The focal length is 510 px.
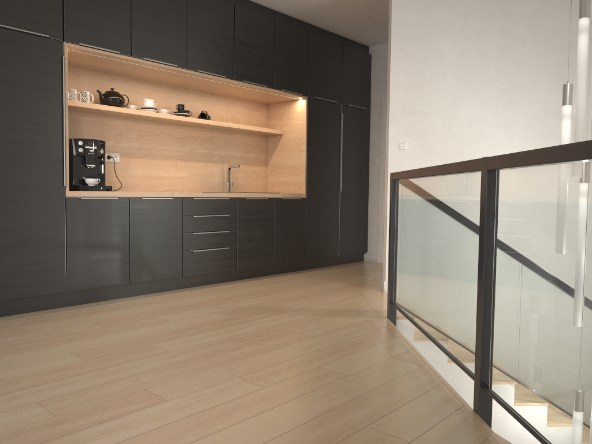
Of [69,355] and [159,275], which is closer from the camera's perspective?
[69,355]

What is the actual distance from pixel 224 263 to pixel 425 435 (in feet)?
10.5

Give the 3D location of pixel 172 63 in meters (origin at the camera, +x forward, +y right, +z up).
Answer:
(4.27, -1.03, 1.32)

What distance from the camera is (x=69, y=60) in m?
4.04

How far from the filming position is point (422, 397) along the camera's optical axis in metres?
2.17

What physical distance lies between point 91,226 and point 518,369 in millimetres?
3127

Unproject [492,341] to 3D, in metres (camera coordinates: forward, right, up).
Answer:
(1.93, 0.74, -0.45)

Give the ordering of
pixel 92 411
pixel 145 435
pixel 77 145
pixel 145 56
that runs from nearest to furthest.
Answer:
1. pixel 145 435
2. pixel 92 411
3. pixel 77 145
4. pixel 145 56

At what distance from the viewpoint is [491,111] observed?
4463 millimetres

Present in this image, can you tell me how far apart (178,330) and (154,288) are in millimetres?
1250

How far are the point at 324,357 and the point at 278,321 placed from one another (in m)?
0.78

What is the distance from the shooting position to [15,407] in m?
2.01

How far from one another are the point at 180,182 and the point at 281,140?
4.34 ft

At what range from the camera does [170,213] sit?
4.33 metres

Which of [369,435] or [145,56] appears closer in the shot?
[369,435]

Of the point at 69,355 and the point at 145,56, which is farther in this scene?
the point at 145,56

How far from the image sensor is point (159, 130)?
192 inches

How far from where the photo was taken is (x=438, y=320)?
8.38 feet

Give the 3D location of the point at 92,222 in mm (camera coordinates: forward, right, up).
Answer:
(3827, -1517, -2)

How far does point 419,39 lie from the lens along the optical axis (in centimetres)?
440

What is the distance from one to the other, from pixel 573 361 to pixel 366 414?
841mm

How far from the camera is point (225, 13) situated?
4.66 metres

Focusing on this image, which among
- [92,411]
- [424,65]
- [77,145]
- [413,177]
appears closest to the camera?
[92,411]
